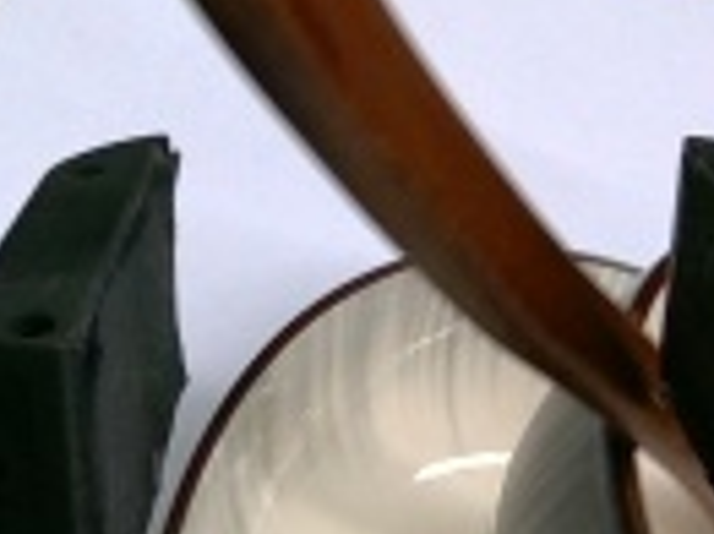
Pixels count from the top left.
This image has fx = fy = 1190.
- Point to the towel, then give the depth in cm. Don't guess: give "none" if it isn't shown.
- none
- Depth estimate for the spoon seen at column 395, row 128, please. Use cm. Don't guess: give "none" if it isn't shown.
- 7.2 centimetres
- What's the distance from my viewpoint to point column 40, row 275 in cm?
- 8.4 centimetres
